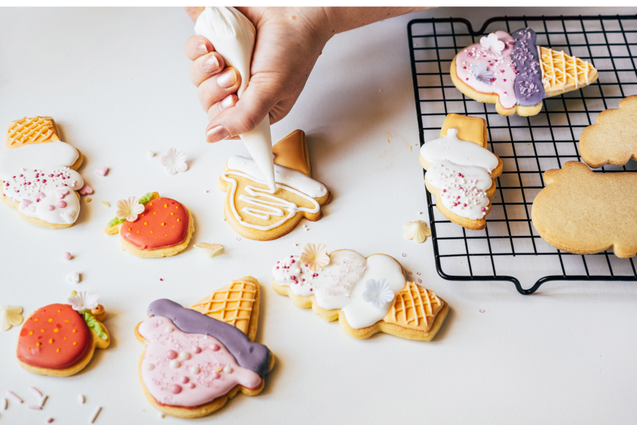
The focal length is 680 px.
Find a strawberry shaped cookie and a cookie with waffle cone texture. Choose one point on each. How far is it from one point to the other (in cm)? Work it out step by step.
Strawberry shaped cookie: pixel (63, 336), depth ≈ 38.3 cm
Cookie with waffle cone texture: pixel (360, 293), depth ≈ 40.0 cm
Difference across the image ≈ 17.0 cm
Depth difference = 40.0 - 38.3 = 1.7 cm
Total distance = √(difference across the image² + depth difference²) = √(17.0² + 1.7²) = 17.1 cm
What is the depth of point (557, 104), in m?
0.475
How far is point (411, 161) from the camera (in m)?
0.458
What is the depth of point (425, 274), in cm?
41.8
